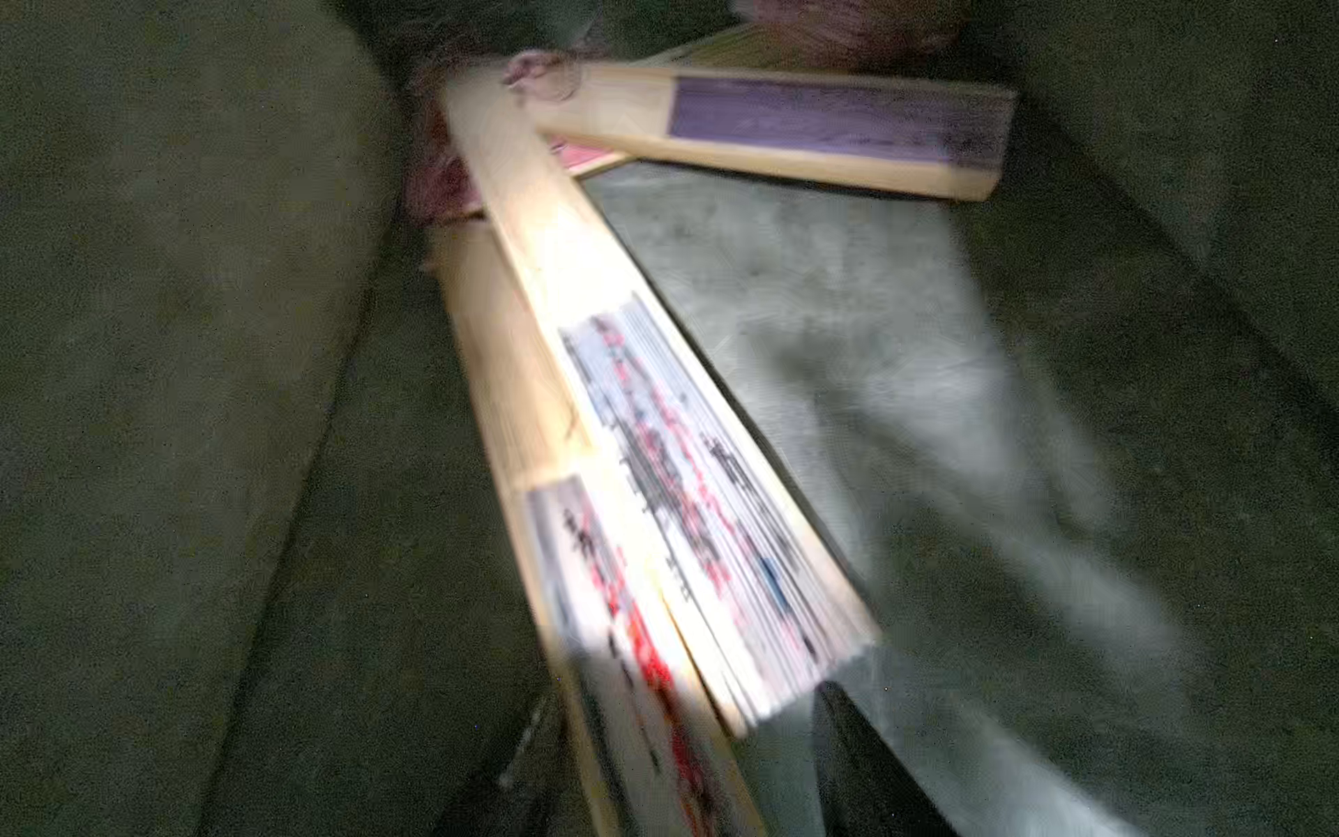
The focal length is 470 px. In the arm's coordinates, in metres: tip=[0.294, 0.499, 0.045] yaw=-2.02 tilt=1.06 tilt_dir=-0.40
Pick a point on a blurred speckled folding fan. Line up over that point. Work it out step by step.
Blurred speckled folding fan: at (622, 652)
Going straight down, the gripper lands at: (676, 699)
Gap right in the picture ≈ -0.011 m
Gap up in the picture ≈ 0.008 m
Picture right, in the arm's axes = (cos(yaw), sin(yaw)) = (cos(-2.02), sin(-2.02)) = (-0.434, -0.901)
Picture up, in the arm's axes = (-sin(yaw), cos(yaw)) = (0.901, -0.434)
Move = gap right × picture right + gap up × picture up = -0.011 × (-0.434, -0.901) + 0.008 × (0.901, -0.434) = (0.012, 0.006) m
Goal = tip + move = (0.294, 0.499) + (0.012, 0.006) = (0.306, 0.505) m
Distance to move = √(0.012² + 0.006²) = 0.013 m
Lined up before moving (within 0.02 m)? 0.013 < 0.02, so yes
